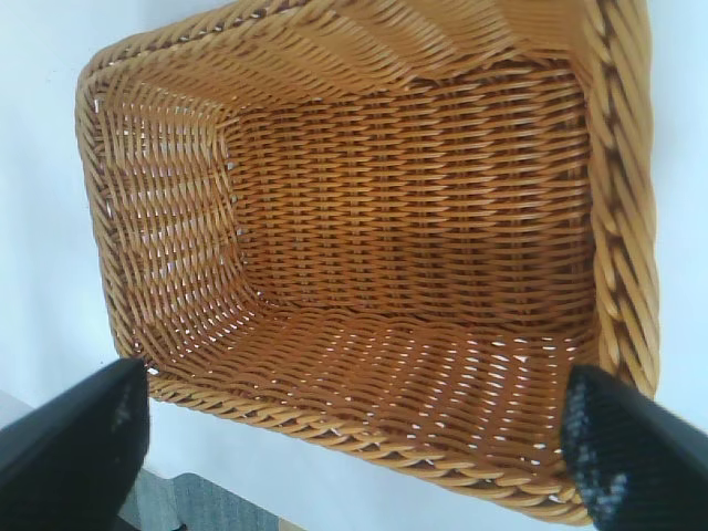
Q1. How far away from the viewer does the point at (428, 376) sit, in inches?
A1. 10.3in

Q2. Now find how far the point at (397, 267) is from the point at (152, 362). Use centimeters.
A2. 15.2cm

